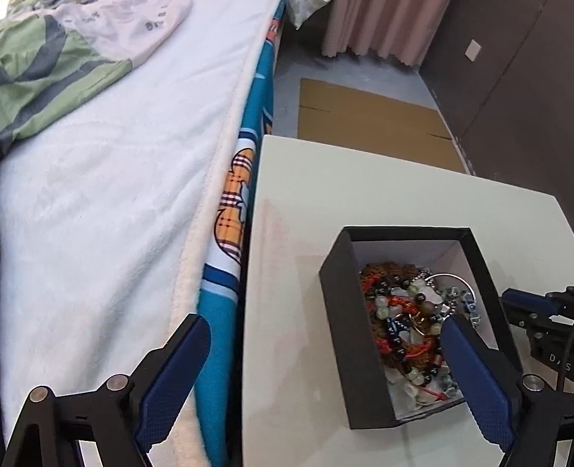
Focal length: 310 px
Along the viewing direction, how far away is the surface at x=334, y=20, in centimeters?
approximately 114.6 cm

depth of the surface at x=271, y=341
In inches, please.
approximately 7.7 in

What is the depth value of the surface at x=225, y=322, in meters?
approximately 0.204 m

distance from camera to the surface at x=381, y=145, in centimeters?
approximately 107.4 cm

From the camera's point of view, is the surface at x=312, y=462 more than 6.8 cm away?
yep

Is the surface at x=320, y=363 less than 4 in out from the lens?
nope

